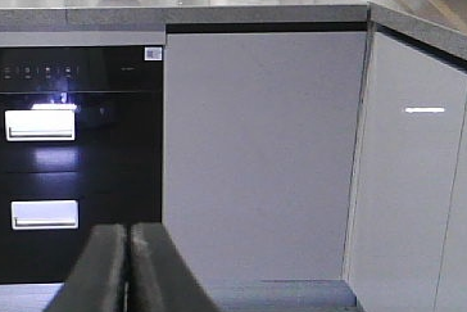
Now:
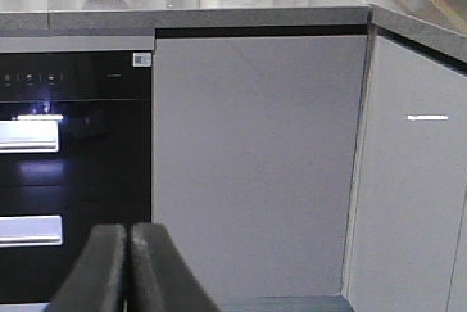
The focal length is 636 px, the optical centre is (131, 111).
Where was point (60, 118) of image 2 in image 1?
[76, 108]
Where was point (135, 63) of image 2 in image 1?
[147, 57]
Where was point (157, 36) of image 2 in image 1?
[168, 31]
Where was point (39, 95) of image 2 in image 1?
[56, 87]
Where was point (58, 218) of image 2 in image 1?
[74, 203]
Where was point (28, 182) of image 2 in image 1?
[46, 169]
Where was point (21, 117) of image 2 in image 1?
[39, 107]
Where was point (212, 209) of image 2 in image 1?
[219, 196]
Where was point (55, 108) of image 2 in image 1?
[72, 99]
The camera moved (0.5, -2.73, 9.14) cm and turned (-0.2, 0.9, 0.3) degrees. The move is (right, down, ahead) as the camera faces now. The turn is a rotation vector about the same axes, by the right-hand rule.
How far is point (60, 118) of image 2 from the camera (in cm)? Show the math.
Match in image 1: (76, 108)
Lens distortion: small
Without the rotation = (76, 108) rotated by (0.2, -0.9, -0.3) degrees = (66, 106)
Disparity in y = 106 - 118 = -12 px
Pixels from centre = 106 - 111 = -5 px
Depth = (focal length * move down - pixels from centre * move ahead) / disparity = (636 * (-2.73) - (-5) * 9.14) / (-12) = (-1736.28 - (-45.7)) / (-12) = -1690.58 / (-12) = 140.9 cm
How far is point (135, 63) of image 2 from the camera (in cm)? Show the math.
Match in image 1: (147, 57)
Lens distortion: small
Without the rotation = (147, 57) rotated by (0.2, -0.9, -0.3) degrees = (137, 55)
Disparity in y = 55 - 63 = -8 px, too small to triangulate
Estimated depth: about 136.9 cm
